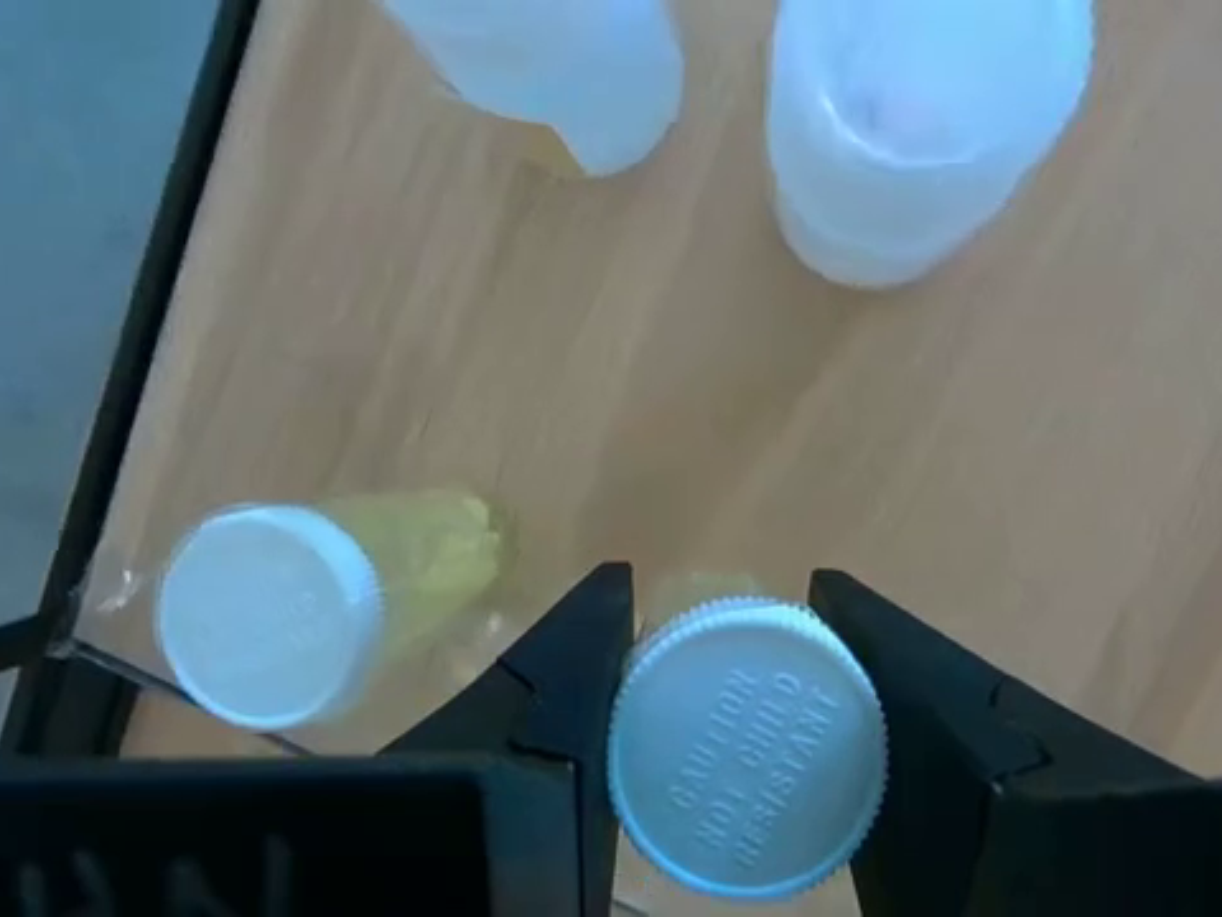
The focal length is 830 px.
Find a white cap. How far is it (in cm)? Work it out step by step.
Pixel: (273, 589)
Edges: (156, 616), (383, 616)
Apparent span = 383 − 156 = 227 px
Actual span ≈ 2.7 cm
Distance = focal length × actual span / apparent span = 830 × 2.7 / 227 = 9.9 cm
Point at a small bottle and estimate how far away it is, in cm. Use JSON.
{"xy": [922, 87], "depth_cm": 8.4}
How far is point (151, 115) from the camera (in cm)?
70.0
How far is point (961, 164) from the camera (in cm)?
8.6
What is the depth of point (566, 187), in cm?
14.5
